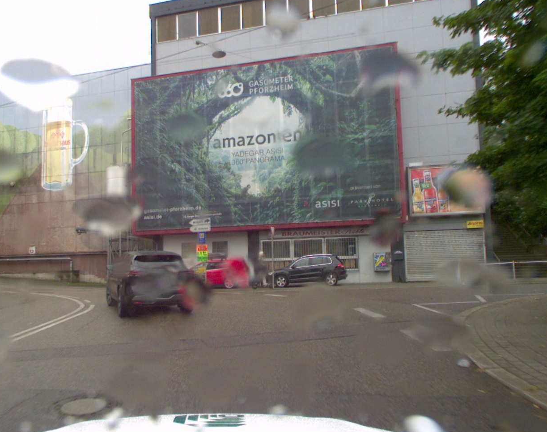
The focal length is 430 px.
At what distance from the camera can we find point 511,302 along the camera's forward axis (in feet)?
37.0

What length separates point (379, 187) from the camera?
25268 millimetres

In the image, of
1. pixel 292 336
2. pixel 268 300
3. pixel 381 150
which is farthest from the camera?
pixel 381 150

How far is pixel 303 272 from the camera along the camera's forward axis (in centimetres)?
2358

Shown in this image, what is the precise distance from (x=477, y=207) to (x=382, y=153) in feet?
18.7

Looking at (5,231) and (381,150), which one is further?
(5,231)

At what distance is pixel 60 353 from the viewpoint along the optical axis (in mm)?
6097

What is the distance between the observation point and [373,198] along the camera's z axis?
2522cm

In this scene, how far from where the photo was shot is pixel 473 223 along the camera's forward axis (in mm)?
25584

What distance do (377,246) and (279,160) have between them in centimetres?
739

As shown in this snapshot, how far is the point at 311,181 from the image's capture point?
84.1 ft

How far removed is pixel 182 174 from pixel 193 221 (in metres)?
5.01

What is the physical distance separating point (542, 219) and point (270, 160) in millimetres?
17067

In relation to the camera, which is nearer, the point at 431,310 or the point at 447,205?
the point at 431,310

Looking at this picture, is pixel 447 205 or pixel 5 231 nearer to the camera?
pixel 447 205

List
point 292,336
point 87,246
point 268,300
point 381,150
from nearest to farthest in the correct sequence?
point 292,336, point 268,300, point 381,150, point 87,246

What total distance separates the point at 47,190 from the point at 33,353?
114 feet

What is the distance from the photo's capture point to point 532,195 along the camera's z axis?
30.2m

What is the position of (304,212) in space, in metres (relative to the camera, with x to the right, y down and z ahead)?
(1.57, -0.19, 25.43)

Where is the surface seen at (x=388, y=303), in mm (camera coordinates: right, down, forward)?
(2883, 2266, 11757)

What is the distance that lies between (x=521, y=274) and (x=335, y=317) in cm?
1950

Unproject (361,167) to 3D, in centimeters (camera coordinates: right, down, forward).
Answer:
(464, -257, 2551)

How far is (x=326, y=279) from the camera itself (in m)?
23.4
